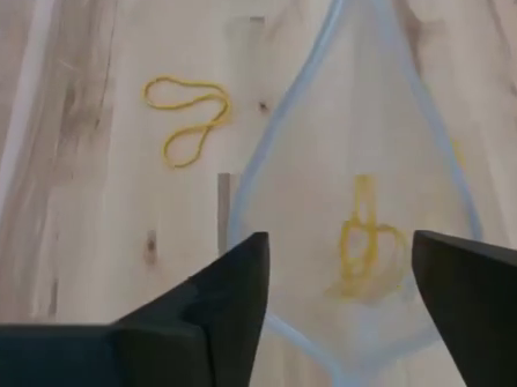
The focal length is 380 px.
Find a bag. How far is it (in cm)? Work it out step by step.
Pixel: (352, 180)
Edge pixels: (227, 231), (446, 134)
Apparent size = sqrt((446 - 227)**2 + (231 - 134)**2) = 240 px
Physical size ~ 19.4 cm
Depth = focal length * physical size / apparent size = 380 * 19.4 / 240 = 30.7 cm
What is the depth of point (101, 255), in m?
0.277
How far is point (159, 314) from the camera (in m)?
0.062
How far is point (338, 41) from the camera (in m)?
0.343
